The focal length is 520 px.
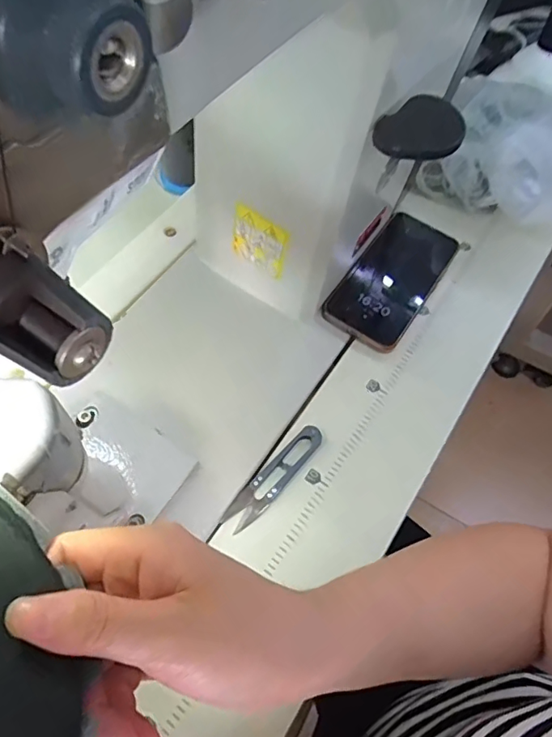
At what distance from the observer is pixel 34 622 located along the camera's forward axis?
0.601 feet

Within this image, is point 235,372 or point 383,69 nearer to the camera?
point 383,69

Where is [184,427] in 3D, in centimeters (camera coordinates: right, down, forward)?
(-7.7, 4.9, 43.1)

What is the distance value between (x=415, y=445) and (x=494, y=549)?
106mm

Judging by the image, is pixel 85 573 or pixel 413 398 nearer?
pixel 85 573

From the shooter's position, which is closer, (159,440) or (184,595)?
(184,595)

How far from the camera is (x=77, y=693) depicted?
0.18 meters

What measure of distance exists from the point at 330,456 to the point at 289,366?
0.289 ft

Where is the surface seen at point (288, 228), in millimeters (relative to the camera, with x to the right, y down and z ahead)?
(9, -105, 388)

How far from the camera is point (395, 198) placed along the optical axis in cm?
52.3

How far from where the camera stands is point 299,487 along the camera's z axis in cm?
40.9

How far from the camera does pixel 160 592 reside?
203 mm

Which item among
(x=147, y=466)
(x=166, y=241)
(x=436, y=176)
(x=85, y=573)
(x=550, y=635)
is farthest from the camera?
(x=436, y=176)

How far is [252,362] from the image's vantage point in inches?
18.18

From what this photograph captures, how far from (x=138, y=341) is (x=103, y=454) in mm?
108

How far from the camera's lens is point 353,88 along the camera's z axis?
0.28 m

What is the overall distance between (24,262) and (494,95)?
1.717 feet

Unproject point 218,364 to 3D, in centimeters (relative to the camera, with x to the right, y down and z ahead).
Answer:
(-5.2, -0.3, 46.1)

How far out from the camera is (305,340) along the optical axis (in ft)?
1.54

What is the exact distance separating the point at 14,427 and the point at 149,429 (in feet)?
0.62

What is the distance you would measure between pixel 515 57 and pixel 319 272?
45.0 cm

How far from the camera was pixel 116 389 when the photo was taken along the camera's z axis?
42.8 centimetres

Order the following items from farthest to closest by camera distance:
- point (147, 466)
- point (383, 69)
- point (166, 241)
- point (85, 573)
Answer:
1. point (166, 241)
2. point (147, 466)
3. point (383, 69)
4. point (85, 573)
